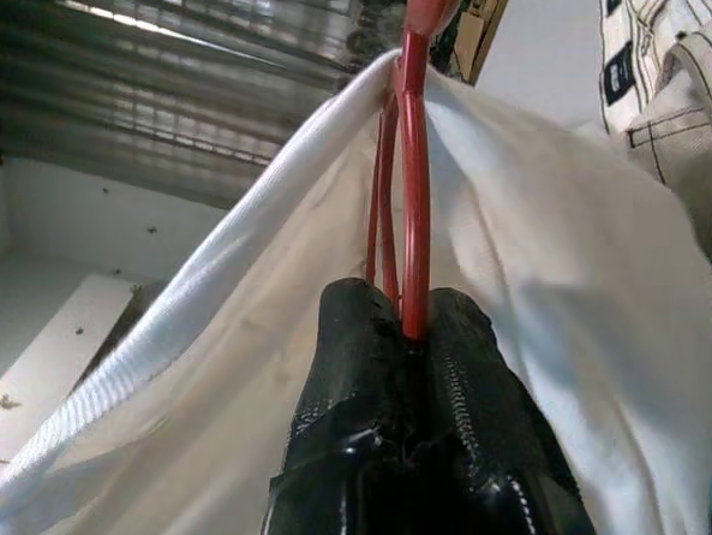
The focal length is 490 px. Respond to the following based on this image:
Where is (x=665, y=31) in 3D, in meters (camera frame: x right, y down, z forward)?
(0.160, -0.121, 0.244)

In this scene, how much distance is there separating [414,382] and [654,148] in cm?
18.4

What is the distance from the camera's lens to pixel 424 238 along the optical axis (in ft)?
0.268

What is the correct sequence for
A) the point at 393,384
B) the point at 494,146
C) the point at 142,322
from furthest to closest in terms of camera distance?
the point at 494,146, the point at 142,322, the point at 393,384

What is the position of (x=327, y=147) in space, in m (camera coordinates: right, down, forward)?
(-0.007, -0.027, 0.110)

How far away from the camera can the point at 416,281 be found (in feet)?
0.261

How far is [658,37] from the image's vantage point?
0.251 m

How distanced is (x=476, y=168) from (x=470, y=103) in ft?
0.054

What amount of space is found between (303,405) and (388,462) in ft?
0.051

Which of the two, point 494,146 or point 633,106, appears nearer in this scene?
point 494,146

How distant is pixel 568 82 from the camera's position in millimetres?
375

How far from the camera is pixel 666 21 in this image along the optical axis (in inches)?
9.60

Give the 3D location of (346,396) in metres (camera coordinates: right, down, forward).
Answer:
(-0.001, 0.016, 0.061)

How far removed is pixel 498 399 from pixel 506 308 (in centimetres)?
8.0

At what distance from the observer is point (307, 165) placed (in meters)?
0.108

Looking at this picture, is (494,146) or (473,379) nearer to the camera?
(473,379)

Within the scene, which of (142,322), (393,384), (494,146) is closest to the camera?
(393,384)

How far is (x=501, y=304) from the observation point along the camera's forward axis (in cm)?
13.9

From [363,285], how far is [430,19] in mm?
48

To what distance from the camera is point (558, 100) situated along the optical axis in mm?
385

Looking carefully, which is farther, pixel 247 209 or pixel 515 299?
pixel 515 299

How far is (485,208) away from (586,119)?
0.257 metres

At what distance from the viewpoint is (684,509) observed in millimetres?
133
